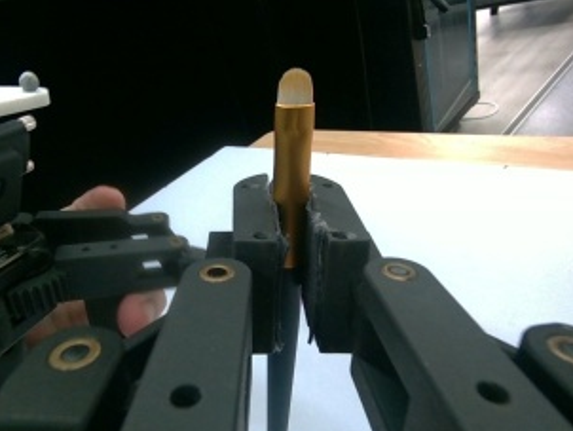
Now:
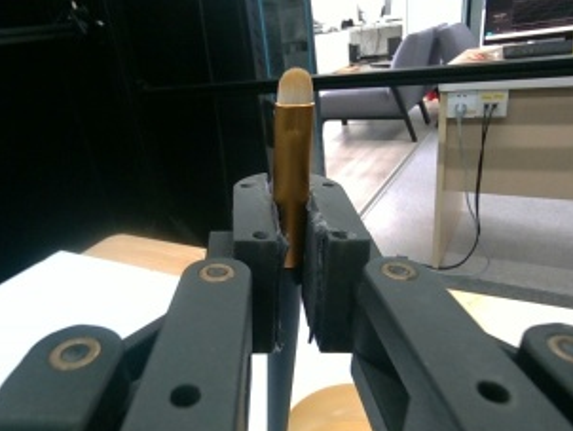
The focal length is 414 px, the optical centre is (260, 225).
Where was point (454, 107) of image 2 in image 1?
out of view
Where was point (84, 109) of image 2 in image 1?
[216, 23]
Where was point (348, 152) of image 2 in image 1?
[500, 46]
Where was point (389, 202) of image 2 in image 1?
[563, 97]
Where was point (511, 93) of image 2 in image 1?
out of view
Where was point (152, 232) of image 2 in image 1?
hidden
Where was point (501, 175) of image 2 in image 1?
out of view
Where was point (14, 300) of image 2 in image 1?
[195, 191]
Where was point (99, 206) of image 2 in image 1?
[236, 124]
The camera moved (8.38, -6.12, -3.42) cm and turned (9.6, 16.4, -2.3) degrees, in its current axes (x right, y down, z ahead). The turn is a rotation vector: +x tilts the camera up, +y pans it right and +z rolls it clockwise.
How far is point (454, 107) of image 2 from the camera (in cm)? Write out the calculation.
Match in image 1: out of view, so can't triangulate
Estimated depth: about 130.6 cm
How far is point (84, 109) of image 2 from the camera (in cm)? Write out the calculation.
Match in image 1: (216, 23)
Lens distortion: small
Without the rotation = (216, 23) rotated by (-9.6, -16.4, 2.3) degrees = (103, 89)
Disparity in y = 89 - 109 = -20 px
Pixels from centre = 89 - 225 = -136 px
Depth = (focal length * move down - pixels from centre * move ahead) / disparity = (414 * (-6.12) - (-136) * (-3.42)) / (-20) = (-2533.68 - 465.12) / (-20) = -2998.8 / (-20) = 149.9 cm
